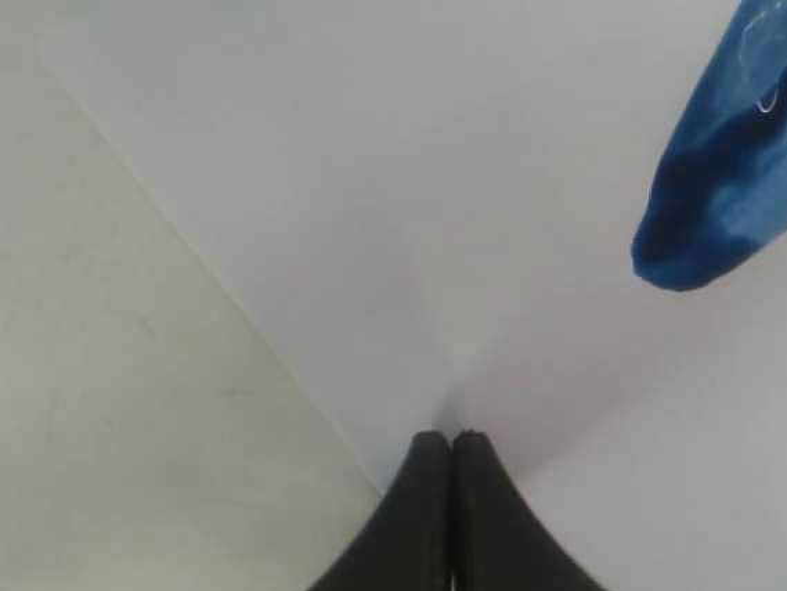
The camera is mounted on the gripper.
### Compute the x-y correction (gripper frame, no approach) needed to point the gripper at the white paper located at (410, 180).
Shift 0.7 centimetres left and 5.0 centimetres up.

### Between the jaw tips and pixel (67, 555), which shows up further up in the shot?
The jaw tips are further up in the shot.

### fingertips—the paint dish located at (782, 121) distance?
It's 10.6 centimetres.

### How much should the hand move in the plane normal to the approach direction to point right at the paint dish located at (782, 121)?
The gripper should go 7.3 centimetres right and 5.6 centimetres up.

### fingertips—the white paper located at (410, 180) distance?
It's 5.4 centimetres.

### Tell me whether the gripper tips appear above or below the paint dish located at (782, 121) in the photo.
The gripper tips appear below the paint dish located at (782, 121) in the photo.

